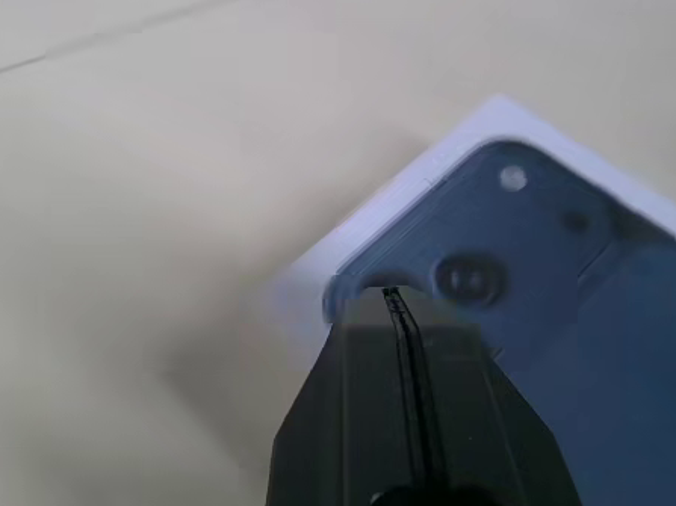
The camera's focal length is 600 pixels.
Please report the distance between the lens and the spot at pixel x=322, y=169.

17.8 cm or so.

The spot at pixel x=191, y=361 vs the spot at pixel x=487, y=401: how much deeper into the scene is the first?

That's about 7.1 cm.

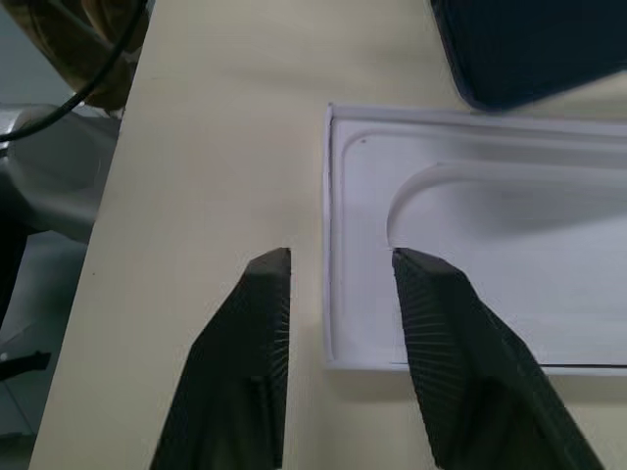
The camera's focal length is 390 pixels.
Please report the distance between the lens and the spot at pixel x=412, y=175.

13.8 cm or so.

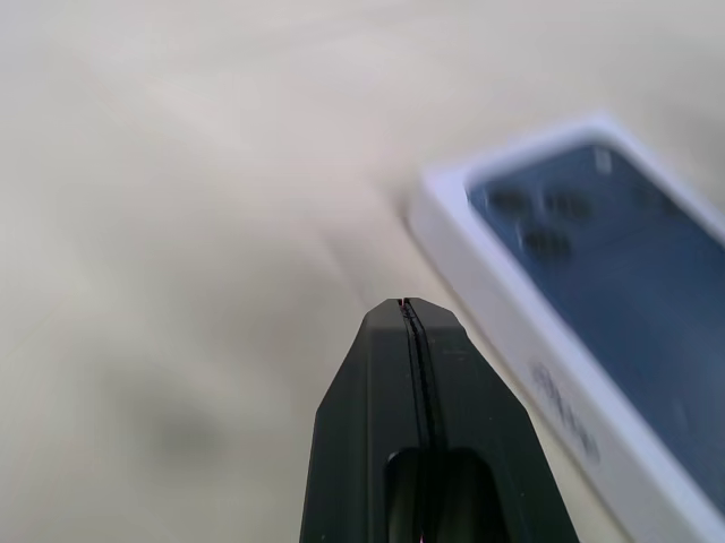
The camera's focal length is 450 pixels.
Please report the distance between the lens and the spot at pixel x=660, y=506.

9.9 cm or so.

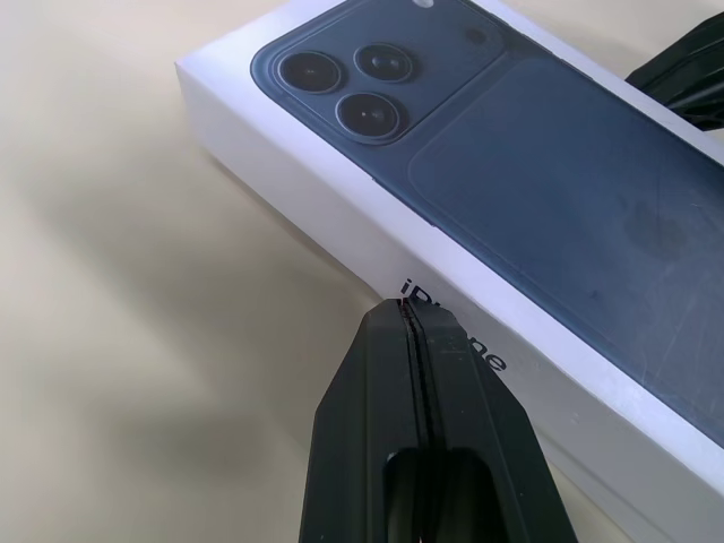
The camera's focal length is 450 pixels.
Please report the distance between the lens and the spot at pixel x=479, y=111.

11.0 cm or so.

